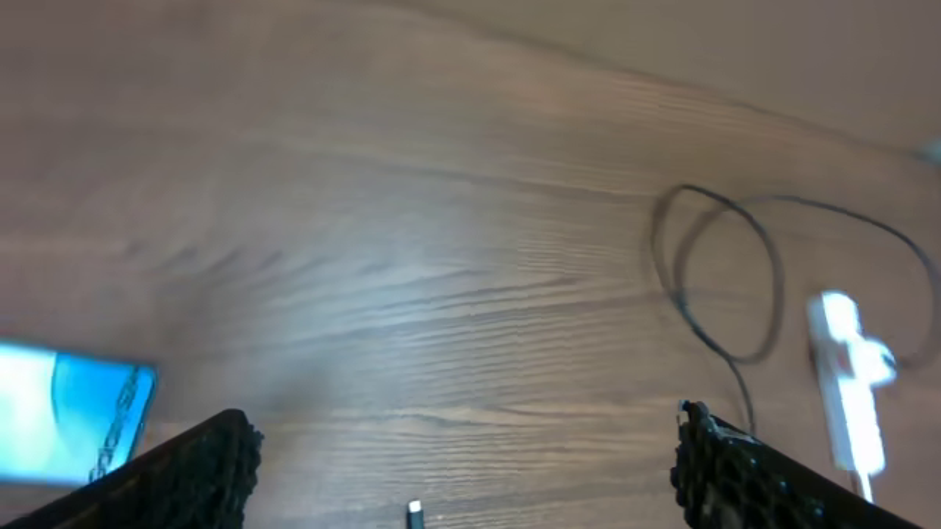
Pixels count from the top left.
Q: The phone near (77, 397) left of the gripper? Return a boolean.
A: true
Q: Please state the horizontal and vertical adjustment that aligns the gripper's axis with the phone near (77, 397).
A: 9.7 inches to the left, then 5.2 inches down
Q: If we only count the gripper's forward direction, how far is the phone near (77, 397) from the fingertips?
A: around 6.2 inches
